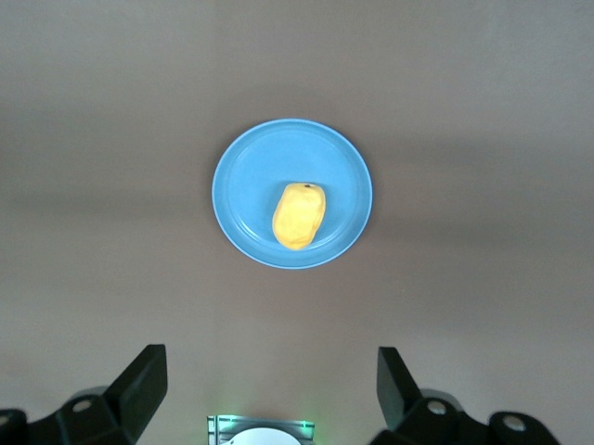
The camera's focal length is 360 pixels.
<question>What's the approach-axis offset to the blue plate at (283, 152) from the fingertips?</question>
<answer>29 cm</answer>
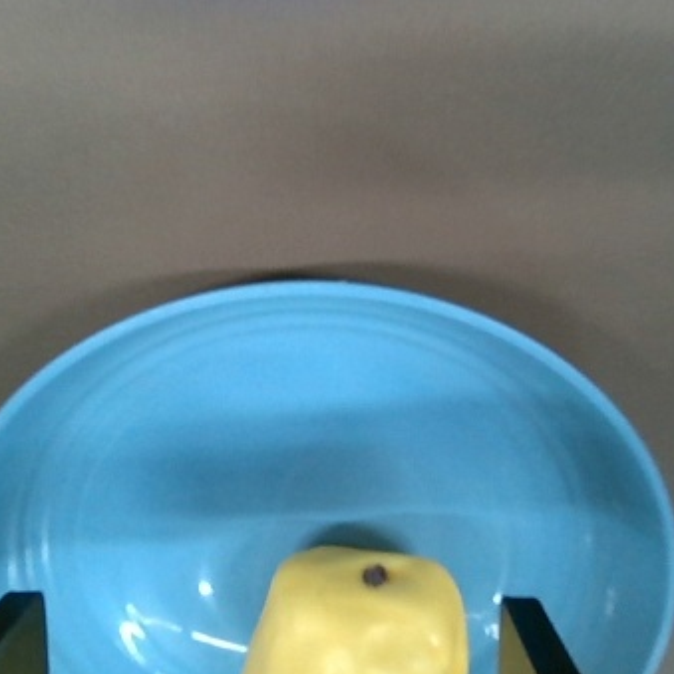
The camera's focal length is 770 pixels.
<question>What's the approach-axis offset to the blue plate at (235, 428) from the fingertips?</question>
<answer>4 cm</answer>
